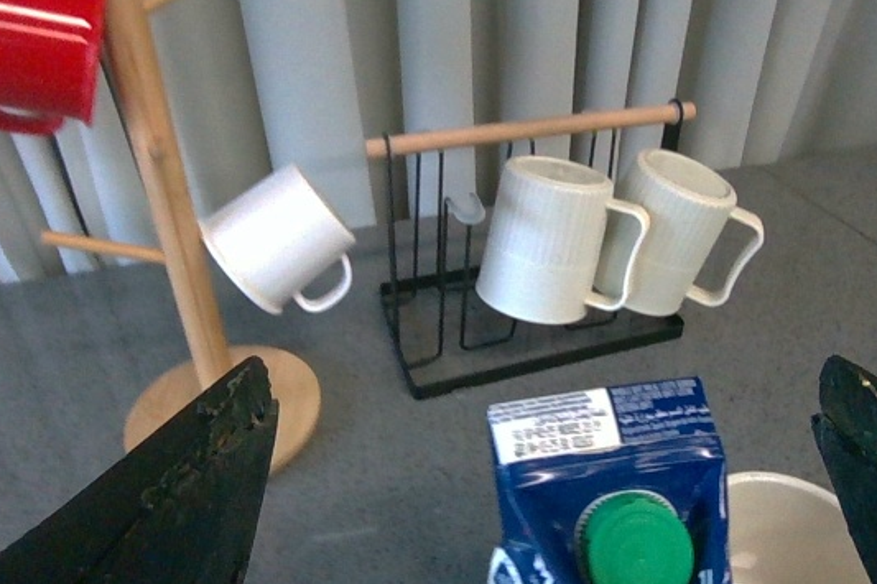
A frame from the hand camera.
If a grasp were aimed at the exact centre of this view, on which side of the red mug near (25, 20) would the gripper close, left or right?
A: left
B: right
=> B
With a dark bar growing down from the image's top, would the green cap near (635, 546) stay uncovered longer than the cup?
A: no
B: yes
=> B
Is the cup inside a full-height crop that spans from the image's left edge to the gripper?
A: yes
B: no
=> A
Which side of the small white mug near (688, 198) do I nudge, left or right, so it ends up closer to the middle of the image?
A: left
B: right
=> B
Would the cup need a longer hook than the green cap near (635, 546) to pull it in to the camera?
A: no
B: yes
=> B
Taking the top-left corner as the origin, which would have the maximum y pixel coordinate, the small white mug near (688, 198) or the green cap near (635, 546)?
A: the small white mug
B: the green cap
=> B
